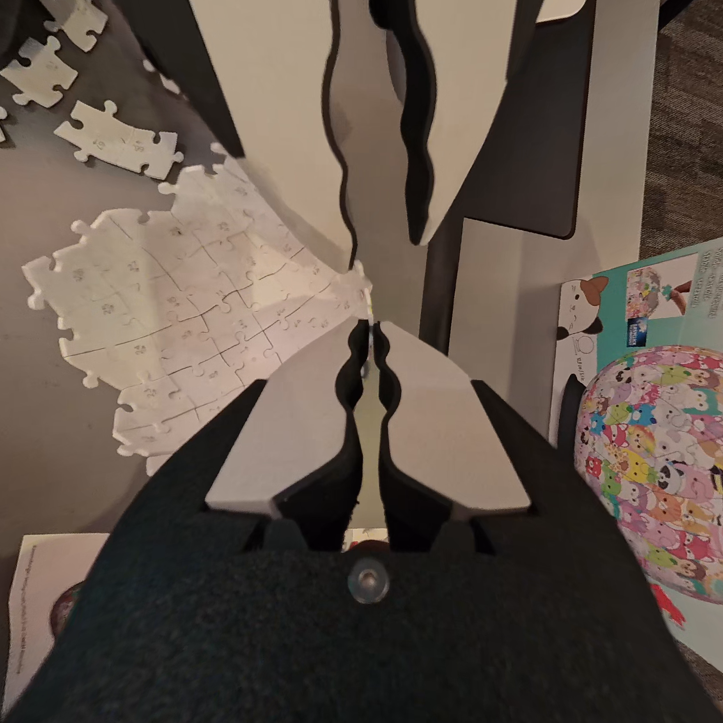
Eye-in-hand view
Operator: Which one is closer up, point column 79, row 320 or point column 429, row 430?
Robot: point column 429, row 430
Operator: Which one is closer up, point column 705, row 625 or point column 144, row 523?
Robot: point column 144, row 523
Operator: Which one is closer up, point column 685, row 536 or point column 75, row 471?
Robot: point column 685, row 536
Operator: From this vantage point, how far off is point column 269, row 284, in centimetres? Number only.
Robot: 18.3
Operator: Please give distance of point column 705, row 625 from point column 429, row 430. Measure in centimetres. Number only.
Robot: 18.1
